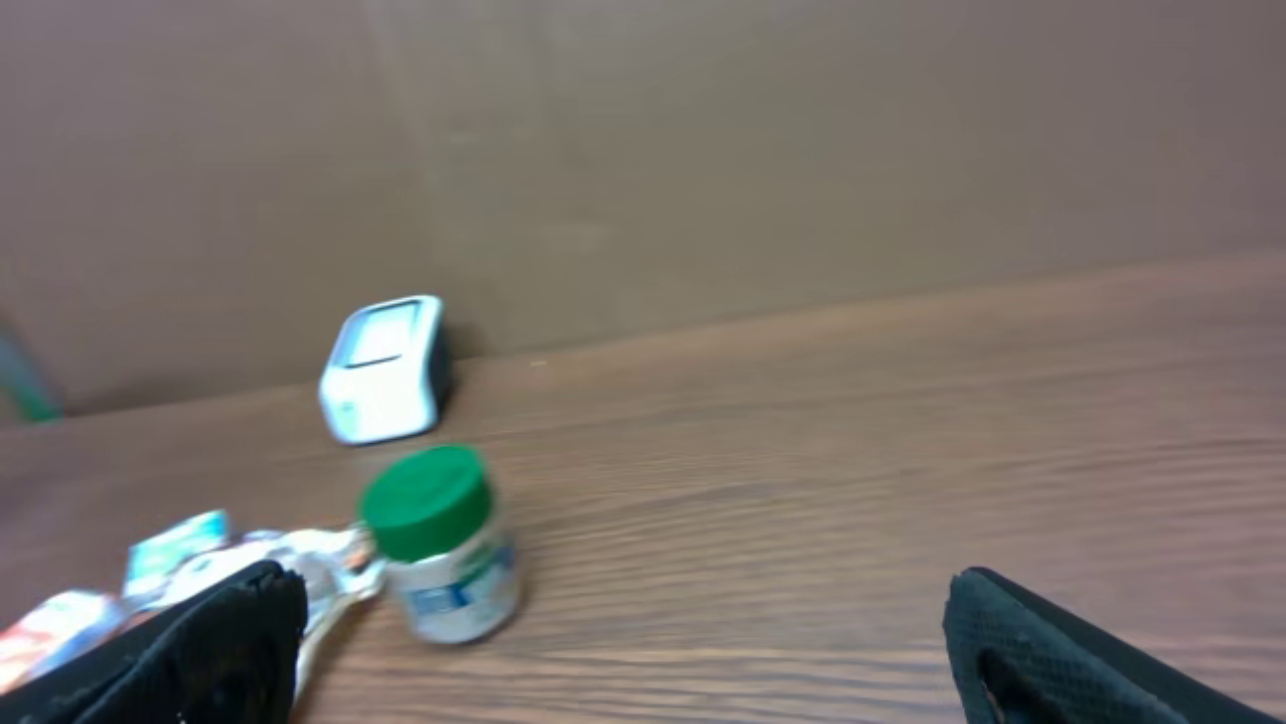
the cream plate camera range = not found
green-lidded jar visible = yes
